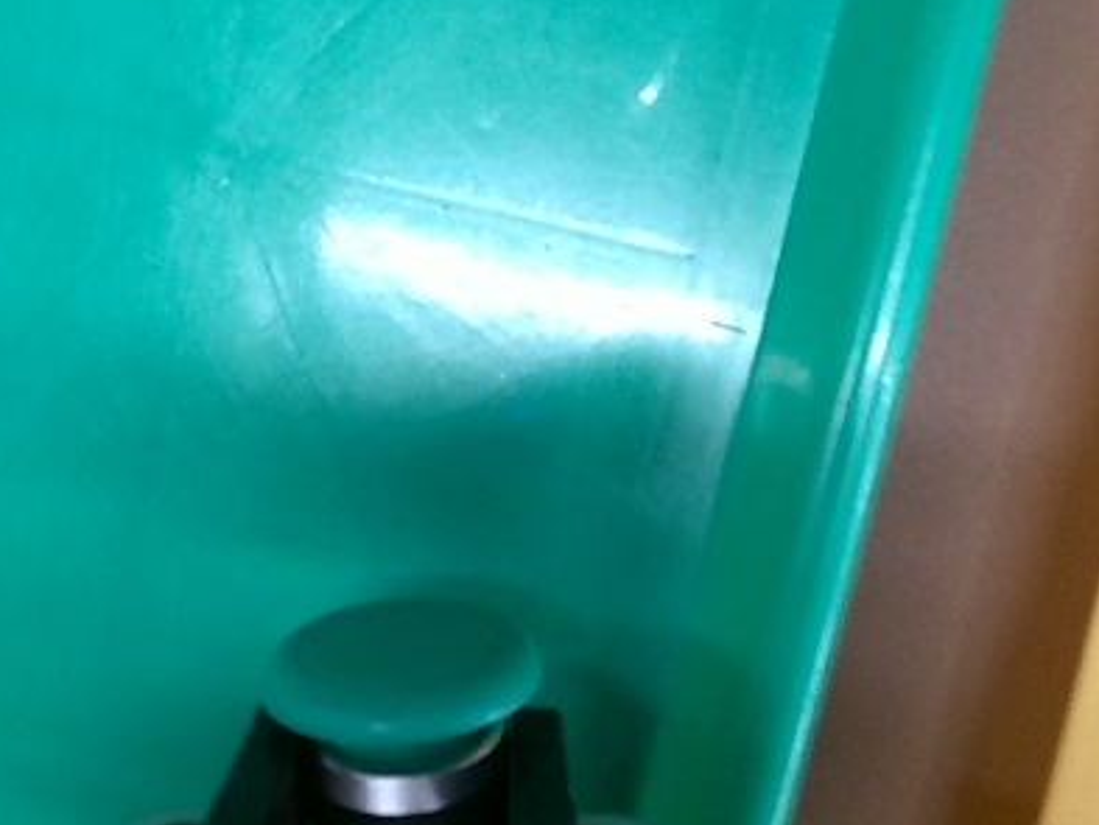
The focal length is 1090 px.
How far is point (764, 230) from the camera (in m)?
0.197
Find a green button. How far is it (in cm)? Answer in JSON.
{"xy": [395, 683], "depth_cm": 14.4}
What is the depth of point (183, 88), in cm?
20.5
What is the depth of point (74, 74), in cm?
20.6
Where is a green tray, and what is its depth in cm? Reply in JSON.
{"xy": [213, 174], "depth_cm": 20.4}
